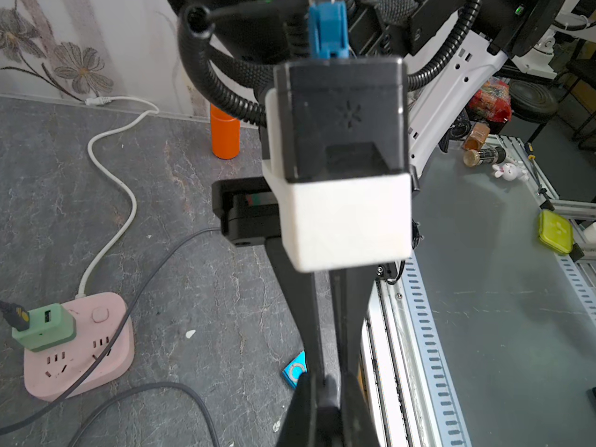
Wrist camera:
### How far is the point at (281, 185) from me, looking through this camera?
The point at (281, 185) sits about 0.074 metres away.

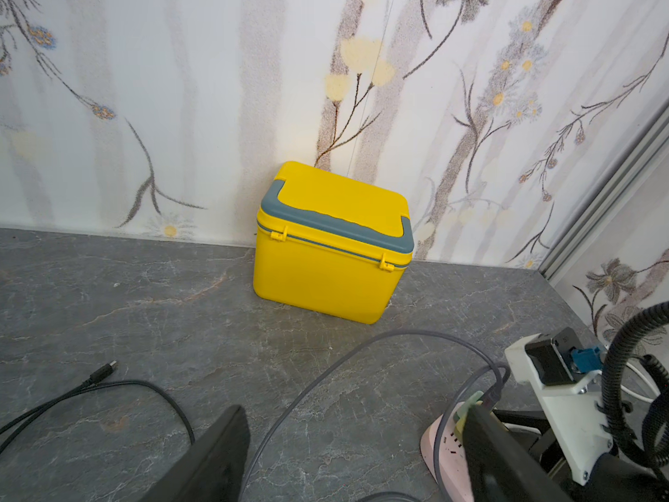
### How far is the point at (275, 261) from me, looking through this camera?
The point at (275, 261) sits about 0.419 metres away.

